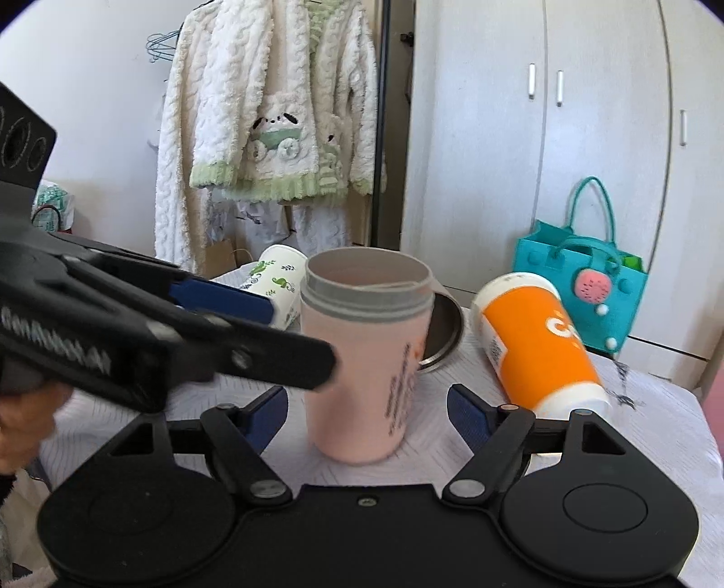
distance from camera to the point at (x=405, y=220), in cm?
Depth: 90.6 cm.
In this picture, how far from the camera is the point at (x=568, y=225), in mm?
About 678 mm.
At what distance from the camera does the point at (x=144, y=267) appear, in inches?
Depth: 5.6 in.
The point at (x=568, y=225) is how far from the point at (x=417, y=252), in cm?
Roughly 42.1 cm in a straight line.
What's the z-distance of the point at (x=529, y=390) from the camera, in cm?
Close to 19.5 cm.
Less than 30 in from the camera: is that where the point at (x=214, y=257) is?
nope
